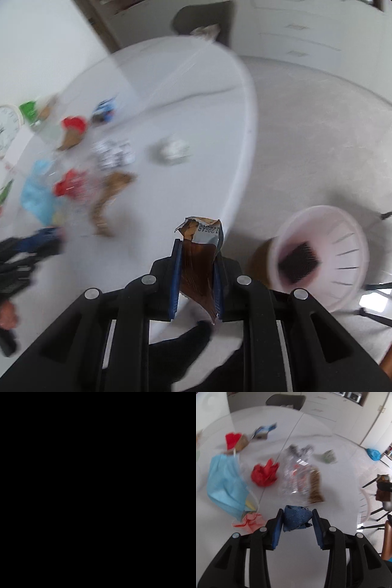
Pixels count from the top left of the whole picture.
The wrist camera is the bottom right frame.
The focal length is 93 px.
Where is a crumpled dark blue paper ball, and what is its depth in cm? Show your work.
Position in the image: (296, 517)
Edges: (283, 518), (310, 519)
Apparent size = √((310 - 283)² + (519 - 518)²) = 27 px
Real size ≈ 3.1 cm
Distance from the camera = focal length · real size / apparent size = 93 · 3.1 / 27 = 10.7 cm
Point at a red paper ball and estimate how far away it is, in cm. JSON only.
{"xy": [265, 474], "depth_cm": 17.0}
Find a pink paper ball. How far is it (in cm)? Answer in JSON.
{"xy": [251, 522], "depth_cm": 14.9}
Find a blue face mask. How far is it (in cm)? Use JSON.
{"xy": [225, 484], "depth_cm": 11.6}
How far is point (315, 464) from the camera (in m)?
0.246
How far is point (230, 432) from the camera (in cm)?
21.0
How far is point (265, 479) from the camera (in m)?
0.175
